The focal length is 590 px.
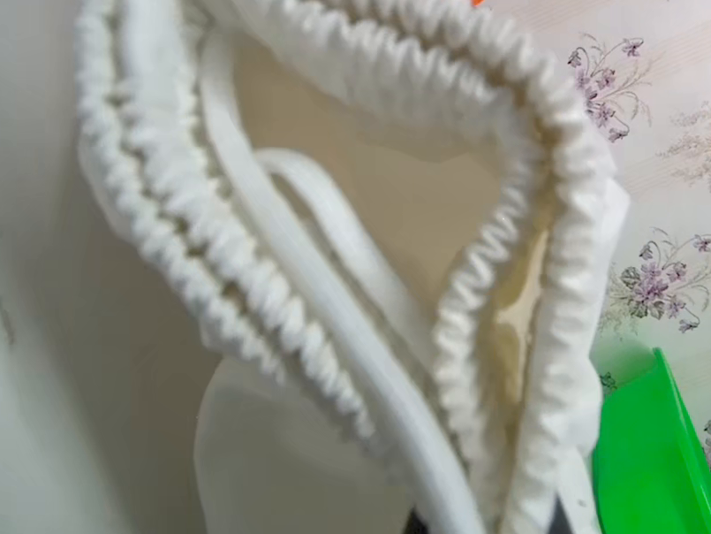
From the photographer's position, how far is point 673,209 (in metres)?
0.634

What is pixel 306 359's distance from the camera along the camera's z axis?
0.255 ft

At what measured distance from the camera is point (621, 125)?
2.066 ft

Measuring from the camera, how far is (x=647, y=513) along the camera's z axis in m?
0.515

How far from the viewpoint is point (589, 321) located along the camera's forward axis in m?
0.069

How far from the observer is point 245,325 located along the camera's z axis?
3.10 inches

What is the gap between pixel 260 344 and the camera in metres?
0.079

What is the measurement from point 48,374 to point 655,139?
649 millimetres

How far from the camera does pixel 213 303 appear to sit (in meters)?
0.078

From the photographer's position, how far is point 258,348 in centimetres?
7.9

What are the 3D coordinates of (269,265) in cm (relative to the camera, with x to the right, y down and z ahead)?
(-1.0, -0.1, 7.8)

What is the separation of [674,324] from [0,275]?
27.46 inches

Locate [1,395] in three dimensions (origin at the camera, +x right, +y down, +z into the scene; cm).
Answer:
(-6.3, 2.0, 13.0)

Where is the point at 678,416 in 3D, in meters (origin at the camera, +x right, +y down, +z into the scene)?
(0.296, 0.127, 0.521)
